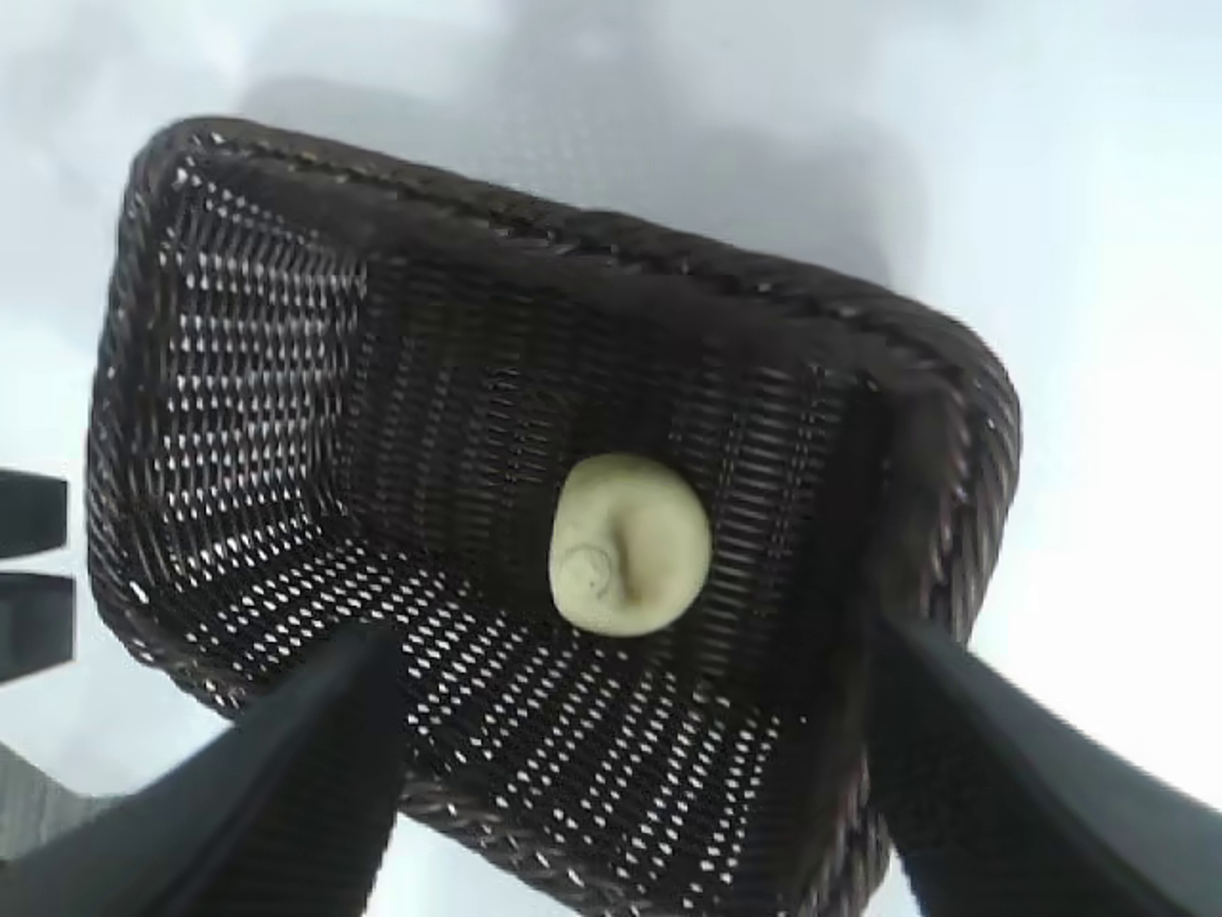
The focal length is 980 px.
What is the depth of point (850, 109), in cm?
30.9
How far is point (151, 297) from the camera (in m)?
0.320
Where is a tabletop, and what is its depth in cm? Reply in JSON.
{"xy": [1068, 232], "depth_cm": 28.9}
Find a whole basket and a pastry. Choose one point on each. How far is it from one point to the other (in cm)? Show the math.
Whole basket: at (251, 325), depth ≈ 35.2 cm
Pastry: at (629, 543), depth ≈ 33.8 cm
Gap across the image ≈ 15.5 cm
Depth gap = 35.2 - 33.8 = 1.4 cm
Distance = √(gap across the image² + depth gap²) = √(15.5² + 1.4²) = 15.6 cm
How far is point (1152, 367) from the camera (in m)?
0.284
